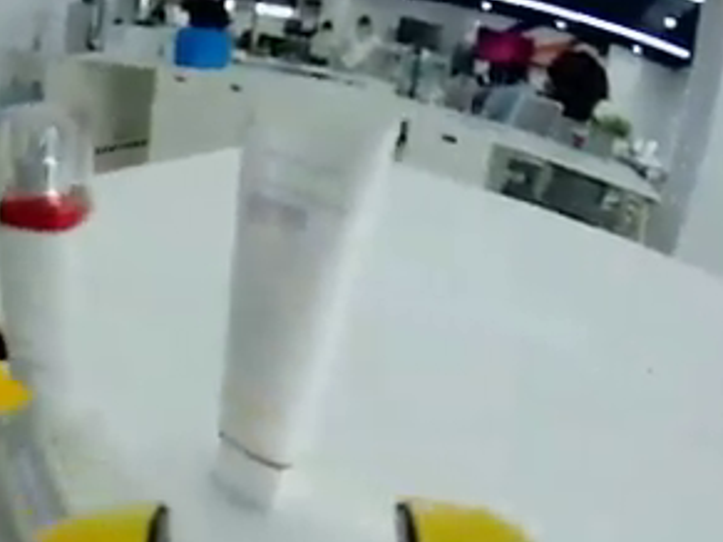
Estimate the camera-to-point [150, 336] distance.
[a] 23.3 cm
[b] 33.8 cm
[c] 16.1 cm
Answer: b
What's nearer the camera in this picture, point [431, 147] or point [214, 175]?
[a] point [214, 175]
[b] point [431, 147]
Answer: a
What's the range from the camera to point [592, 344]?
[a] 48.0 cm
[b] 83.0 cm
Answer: a
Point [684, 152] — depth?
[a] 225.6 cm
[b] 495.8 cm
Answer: a
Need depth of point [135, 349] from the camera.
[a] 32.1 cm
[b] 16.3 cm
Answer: a
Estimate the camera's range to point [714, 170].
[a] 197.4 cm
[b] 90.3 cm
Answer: a
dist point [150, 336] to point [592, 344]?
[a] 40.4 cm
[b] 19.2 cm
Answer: a
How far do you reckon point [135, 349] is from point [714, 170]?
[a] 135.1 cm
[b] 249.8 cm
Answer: b
